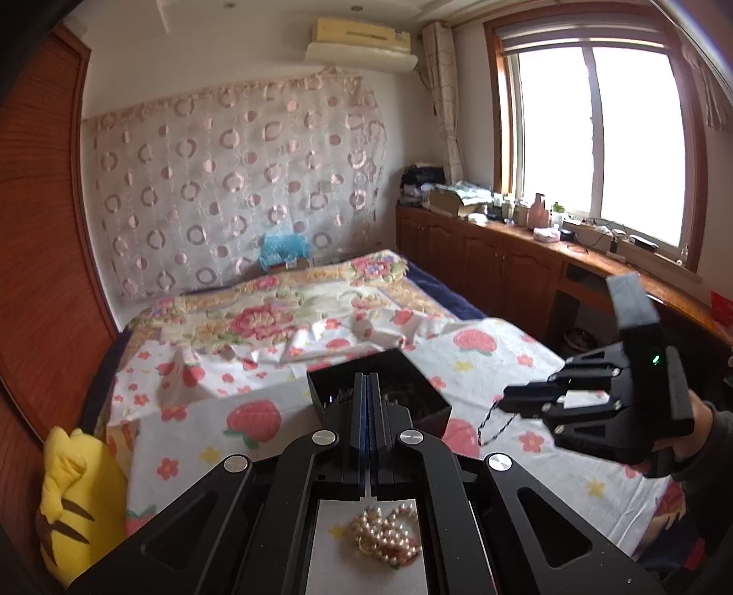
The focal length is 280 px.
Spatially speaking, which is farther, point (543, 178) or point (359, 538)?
point (543, 178)

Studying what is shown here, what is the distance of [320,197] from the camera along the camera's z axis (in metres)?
2.006

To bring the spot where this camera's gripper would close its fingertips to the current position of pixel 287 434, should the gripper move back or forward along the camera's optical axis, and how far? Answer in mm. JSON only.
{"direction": "forward", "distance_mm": 188}

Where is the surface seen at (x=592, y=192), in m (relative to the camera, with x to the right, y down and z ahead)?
(1.369, -0.717, 1.184)

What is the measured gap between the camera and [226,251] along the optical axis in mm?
1865

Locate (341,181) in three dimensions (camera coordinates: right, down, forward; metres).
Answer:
(-0.186, -0.996, 2.002)

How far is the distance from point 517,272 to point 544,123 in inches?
45.89

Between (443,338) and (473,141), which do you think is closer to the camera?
(443,338)

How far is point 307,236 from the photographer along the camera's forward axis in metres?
2.106

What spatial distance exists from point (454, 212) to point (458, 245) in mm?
227

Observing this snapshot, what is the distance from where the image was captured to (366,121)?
1853 mm

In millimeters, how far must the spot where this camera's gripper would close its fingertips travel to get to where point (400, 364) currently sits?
245

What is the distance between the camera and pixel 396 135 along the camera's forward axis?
201.1 centimetres

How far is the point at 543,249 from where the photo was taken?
1.190m

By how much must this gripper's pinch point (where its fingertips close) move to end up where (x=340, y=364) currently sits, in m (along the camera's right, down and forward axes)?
(-0.033, 0.032, 0.220)

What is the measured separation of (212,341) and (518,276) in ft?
4.978

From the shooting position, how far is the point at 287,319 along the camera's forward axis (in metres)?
1.101

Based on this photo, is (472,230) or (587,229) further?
(472,230)

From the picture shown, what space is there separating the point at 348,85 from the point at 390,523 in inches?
95.27

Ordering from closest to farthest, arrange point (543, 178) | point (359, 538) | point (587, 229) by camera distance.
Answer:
point (359, 538) → point (587, 229) → point (543, 178)

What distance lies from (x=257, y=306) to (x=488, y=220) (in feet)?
4.903

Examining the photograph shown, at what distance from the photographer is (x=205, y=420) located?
0.326 m

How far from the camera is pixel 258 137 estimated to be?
160.5 centimetres

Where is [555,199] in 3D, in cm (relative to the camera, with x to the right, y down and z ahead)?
(114.8, -67.8, 132.6)

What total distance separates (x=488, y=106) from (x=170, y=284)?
272.0cm

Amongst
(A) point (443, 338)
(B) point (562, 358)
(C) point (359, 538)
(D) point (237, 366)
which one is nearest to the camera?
(C) point (359, 538)

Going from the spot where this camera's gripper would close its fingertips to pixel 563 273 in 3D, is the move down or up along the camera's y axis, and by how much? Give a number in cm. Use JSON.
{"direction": "up", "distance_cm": 22.0}
